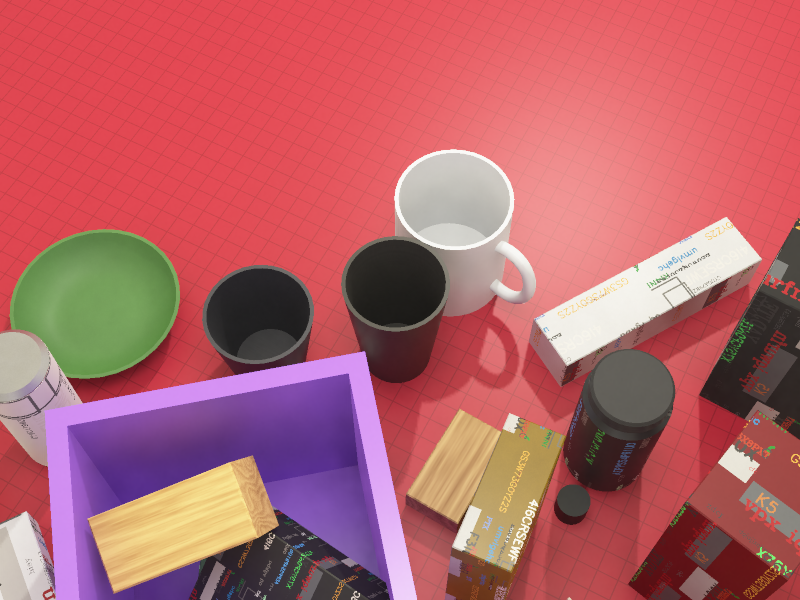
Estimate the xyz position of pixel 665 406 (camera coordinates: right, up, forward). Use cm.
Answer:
(17.3, -6.9, 73.8)

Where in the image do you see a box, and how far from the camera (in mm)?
(643, 300), 876 mm

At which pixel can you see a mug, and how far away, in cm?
(463, 216), 94.0 cm

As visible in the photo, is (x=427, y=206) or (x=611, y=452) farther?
(x=427, y=206)

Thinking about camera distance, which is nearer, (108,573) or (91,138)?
(108,573)

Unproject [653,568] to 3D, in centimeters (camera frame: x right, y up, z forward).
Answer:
(16.9, -17.9, 75.5)

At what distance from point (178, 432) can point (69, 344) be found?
212 mm

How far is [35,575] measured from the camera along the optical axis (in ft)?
2.585

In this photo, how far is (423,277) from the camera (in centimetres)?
84.3

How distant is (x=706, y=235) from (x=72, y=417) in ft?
1.664

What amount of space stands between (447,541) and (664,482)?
17.0 cm

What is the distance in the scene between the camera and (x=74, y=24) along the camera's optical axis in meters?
1.062

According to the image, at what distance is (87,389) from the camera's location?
0.887m

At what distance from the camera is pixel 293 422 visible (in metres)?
0.757

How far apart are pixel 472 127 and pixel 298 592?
0.467m

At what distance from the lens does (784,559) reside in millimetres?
630

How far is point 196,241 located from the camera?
0.950m

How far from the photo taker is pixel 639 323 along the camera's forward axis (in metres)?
0.867

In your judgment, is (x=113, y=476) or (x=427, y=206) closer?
(x=113, y=476)
